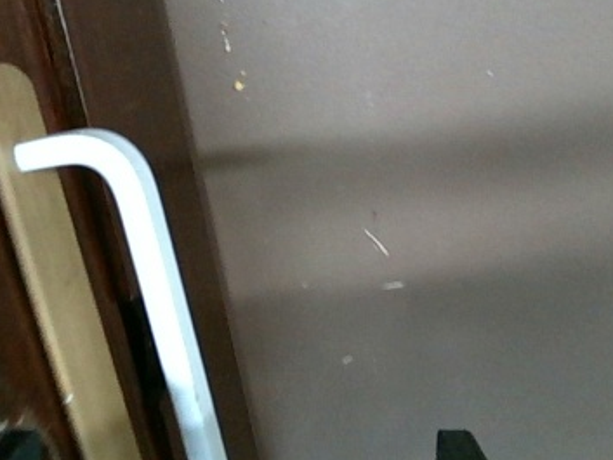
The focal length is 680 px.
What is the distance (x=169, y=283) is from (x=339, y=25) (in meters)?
0.17

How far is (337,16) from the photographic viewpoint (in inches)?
11.76

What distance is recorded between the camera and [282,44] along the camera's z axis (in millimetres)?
305

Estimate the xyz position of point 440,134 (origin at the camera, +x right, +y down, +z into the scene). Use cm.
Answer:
(6.1, -4.4, 31.1)

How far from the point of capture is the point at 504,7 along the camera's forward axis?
0.29 meters

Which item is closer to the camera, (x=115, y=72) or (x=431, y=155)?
(x=115, y=72)

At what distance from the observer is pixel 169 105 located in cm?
29.4

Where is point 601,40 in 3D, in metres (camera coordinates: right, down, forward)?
(0.128, -0.082, 0.292)

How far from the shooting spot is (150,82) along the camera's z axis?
0.27 metres

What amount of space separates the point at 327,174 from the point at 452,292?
85 millimetres

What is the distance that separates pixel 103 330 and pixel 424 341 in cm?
19.0

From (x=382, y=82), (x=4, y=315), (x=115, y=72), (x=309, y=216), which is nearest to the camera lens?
(x=4, y=315)

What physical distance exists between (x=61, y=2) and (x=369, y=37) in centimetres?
14.5

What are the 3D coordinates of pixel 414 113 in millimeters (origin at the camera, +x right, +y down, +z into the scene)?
(49, -54, 309)

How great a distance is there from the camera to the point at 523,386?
0.35 m

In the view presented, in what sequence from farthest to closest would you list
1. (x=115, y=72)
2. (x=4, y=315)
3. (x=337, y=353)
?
(x=337, y=353), (x=115, y=72), (x=4, y=315)

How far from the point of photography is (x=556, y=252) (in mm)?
323

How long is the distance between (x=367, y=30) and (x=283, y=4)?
0.129 ft

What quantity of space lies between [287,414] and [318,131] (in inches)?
6.04

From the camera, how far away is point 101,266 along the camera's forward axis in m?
0.20

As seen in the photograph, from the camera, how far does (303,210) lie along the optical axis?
0.33 metres

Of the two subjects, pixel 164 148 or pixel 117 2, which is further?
pixel 164 148

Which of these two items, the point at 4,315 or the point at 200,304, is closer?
the point at 4,315
